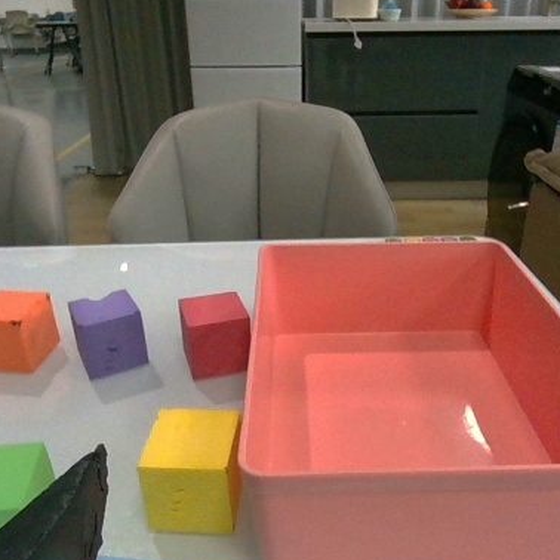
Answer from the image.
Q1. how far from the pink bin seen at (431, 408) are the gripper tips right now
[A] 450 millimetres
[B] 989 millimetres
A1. A

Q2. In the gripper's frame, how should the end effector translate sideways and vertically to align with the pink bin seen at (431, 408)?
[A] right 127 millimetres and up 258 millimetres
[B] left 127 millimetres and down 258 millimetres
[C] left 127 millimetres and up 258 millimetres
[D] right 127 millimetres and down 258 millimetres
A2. D

